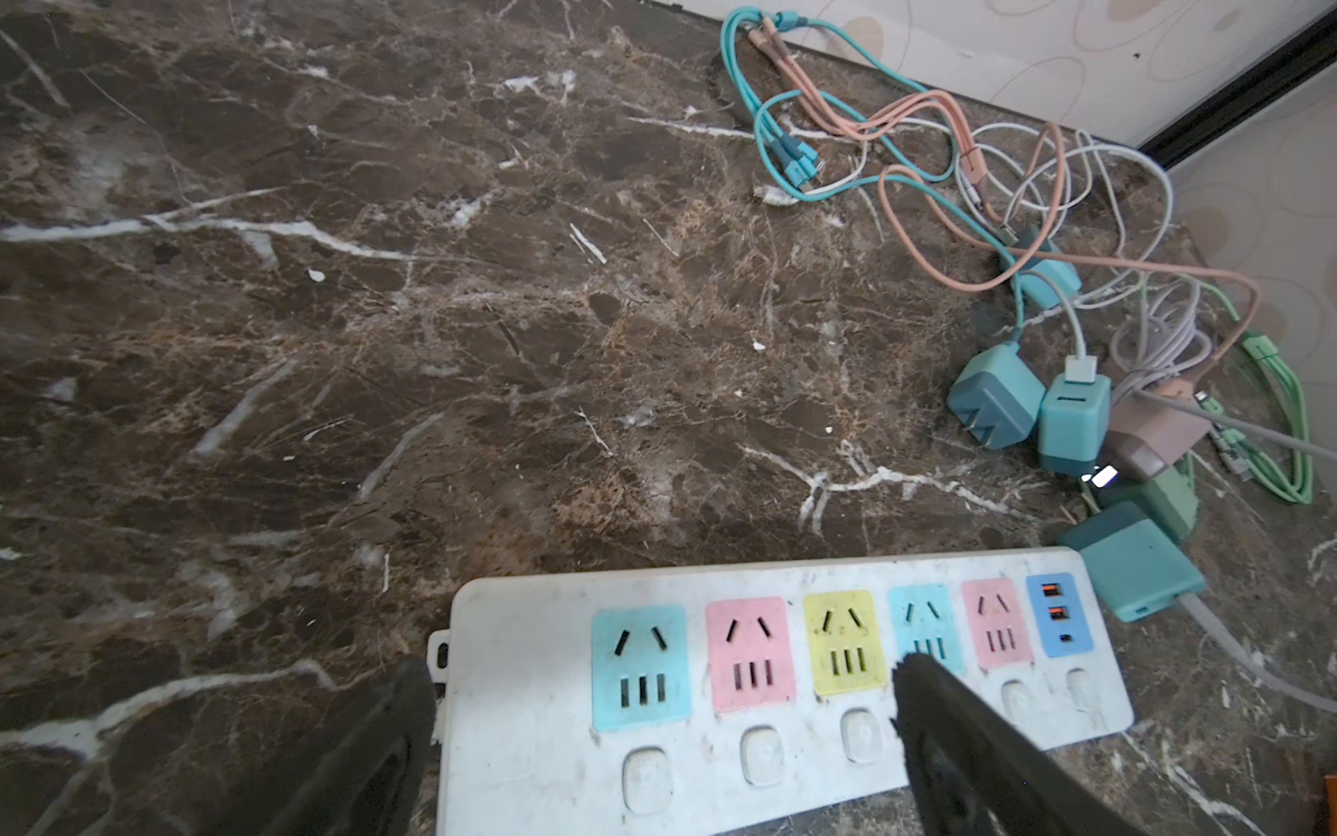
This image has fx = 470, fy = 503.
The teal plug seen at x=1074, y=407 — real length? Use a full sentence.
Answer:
The true length of the teal plug seen at x=1074, y=407, not its pixel size, is 0.051 metres.
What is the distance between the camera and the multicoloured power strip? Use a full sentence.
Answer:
The camera sees the multicoloured power strip at a depth of 0.157 metres.
